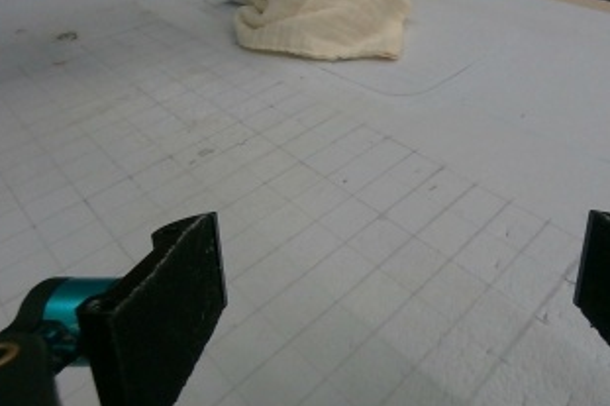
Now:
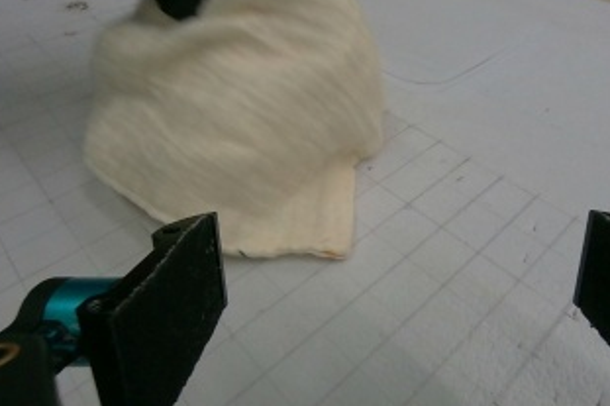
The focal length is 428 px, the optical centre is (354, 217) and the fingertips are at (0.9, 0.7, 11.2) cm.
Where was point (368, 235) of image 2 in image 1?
[341, 247]
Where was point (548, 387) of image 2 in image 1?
[516, 392]
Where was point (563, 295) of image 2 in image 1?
[535, 299]
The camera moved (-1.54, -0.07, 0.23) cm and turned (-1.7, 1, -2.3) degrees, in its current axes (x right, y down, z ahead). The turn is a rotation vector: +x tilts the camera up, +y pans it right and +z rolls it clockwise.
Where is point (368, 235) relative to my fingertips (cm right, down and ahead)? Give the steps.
Same point in image 1: (341, 247)
Lens distortion: small
With the camera's turn undone = (341, 247) rotated by (1.7, -1, 2.3) degrees = (333, 234)
Parallax in x = 333 - 368 = -35 px
Pixels from centre = 333 - 354 = -21 px
Depth = (focal length * move right - pixels from centre * move ahead) / parallax = (428 * (-1.54) - (-21) * 0.23) / (-35) = (-659.12 - (-4.83)) / (-35) = -654.29 / (-35) = 18.7 cm
Right of the camera = (x - centre x) * depth / focal length = (368 - 354) * 18.7 / 428 = 0.6 cm
Down from the camera = (y - centre y) * depth / focal length = (235 - 217) * 18.7 / 428 = 0.8 cm
From the fingertips = (right, down, depth) - fingertips = (0.6, 0.8, 18.7) - (0.9, 0.7, 11.2) = (-0.3, 0.1, 7.5) cm
Would the fingertips close on that exact spot? no
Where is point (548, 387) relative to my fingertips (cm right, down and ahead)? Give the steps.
Same point in image 1: (516, 392)
Lens distortion: small
With the camera's turn undone = (516, 392) rotated by (1.7, -1, 2.3) degrees = (499, 382)
Parallax in x = 499 - 548 = -49 px
Pixels from centre = 499 - 354 = 145 px
Depth = (focal length * move right - pixels from centre * move ahead) / parallax = (428 * (-1.54) - 145 * 0.23) / (-49) = (-659.12 - 33.35) / (-49) = -692.47 / (-49) = 14.1 cm
Right of the camera = (x - centre x) * depth / focal length = (548 - 354) * 14.1 / 428 = 6.4 cm
Down from the camera = (y - centre y) * depth / focal length = (387 - 217) * 14.1 / 428 = 5.6 cm
From the fingertips = (right, down, depth) - fingertips = (6.4, 5.6, 14.1) - (0.9, 0.7, 11.2) = (5.5, 4.9, 2.9) cm
Would the fingertips close on that exact spot? no
